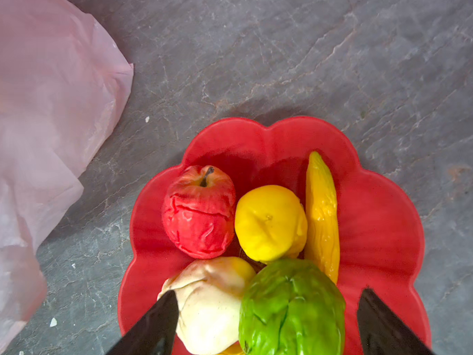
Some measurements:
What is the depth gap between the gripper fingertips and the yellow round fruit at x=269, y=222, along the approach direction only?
0.085m
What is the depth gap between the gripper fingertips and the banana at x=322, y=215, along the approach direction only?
0.102m
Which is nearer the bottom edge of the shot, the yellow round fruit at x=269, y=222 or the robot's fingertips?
the robot's fingertips
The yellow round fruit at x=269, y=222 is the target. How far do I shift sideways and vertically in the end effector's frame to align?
0.005m right and 0.027m down
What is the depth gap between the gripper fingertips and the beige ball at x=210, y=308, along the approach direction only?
0.051m
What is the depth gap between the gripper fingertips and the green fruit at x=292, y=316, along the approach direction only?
0.026m
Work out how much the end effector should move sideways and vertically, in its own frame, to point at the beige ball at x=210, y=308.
0.039m left and 0.074m down
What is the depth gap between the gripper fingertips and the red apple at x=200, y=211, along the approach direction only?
0.086m
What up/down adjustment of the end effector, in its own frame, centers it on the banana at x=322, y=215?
0.033m down
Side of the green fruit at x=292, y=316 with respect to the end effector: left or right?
right
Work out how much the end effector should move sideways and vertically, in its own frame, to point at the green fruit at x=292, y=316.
0.018m right and 0.045m down
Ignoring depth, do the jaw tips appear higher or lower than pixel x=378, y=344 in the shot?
higher
